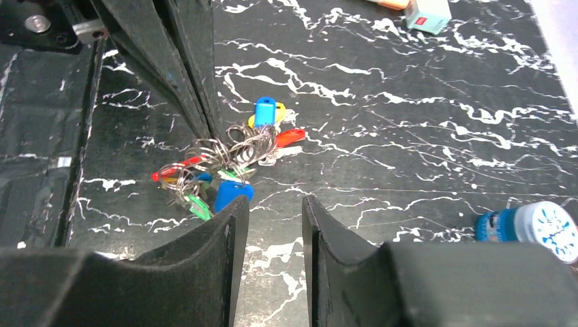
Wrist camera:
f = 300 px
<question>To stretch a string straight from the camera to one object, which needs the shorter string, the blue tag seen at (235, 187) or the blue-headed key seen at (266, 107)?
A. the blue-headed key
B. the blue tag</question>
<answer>B.</answer>
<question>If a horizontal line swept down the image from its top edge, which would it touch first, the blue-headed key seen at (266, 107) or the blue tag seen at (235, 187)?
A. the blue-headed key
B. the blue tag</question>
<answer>A.</answer>
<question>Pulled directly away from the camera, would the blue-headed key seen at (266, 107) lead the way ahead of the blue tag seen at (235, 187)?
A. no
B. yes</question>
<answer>B.</answer>
